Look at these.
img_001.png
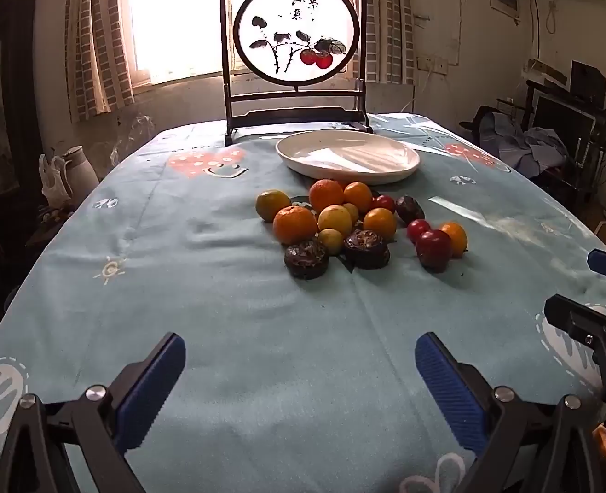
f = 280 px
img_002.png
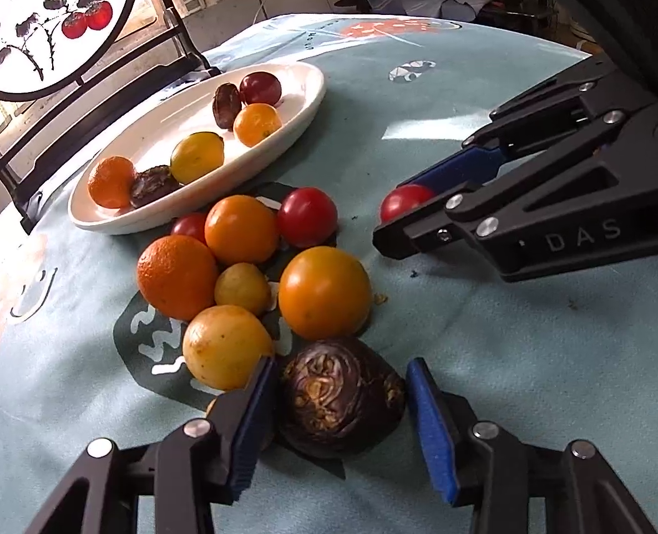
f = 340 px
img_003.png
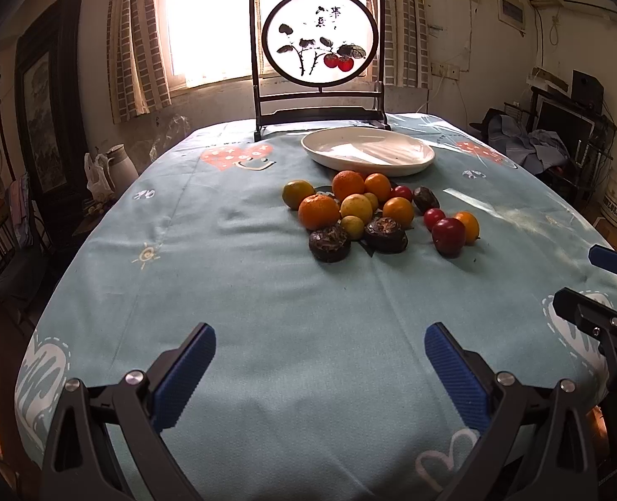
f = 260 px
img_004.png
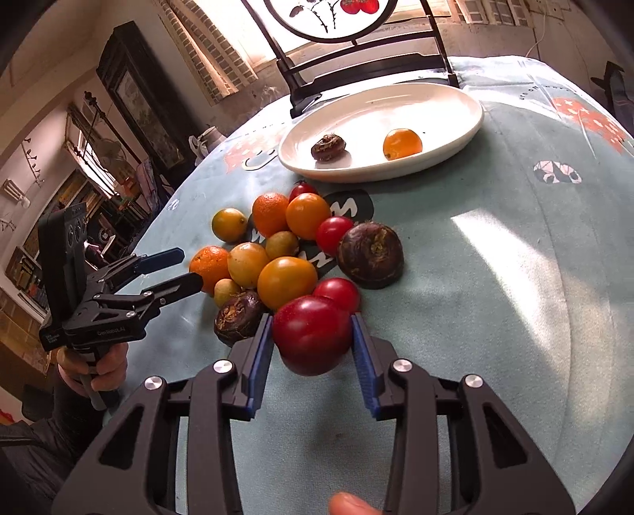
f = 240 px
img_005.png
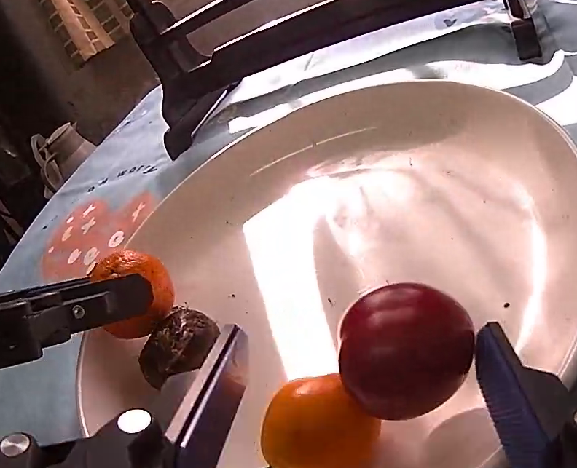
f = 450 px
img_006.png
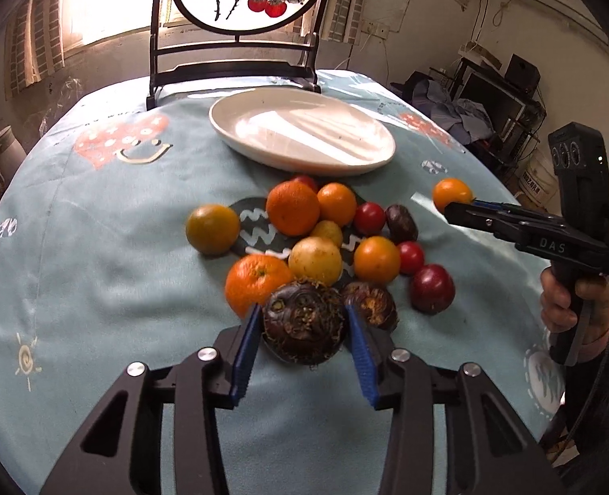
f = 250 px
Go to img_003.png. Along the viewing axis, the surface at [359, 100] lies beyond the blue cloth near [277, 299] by 93.6 centimeters.
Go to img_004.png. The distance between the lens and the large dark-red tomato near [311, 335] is 10.1 centimeters.
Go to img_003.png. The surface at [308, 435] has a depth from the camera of 12.5 centimeters.
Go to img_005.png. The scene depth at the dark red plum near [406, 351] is 10.5 centimeters.
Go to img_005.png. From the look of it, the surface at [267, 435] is 13.1 centimeters from the camera.
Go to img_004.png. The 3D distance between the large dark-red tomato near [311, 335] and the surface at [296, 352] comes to 1.1 centimeters.
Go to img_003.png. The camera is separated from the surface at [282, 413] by 13.9 centimeters.
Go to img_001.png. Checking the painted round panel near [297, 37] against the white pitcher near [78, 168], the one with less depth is the painted round panel.
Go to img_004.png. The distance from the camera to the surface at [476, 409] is 5.0 centimeters.
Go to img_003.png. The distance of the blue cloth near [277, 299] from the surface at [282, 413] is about 10.2 centimeters.
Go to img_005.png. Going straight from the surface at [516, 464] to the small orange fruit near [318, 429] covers 6.1 centimeters.
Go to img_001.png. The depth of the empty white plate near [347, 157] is 50.9 centimeters.
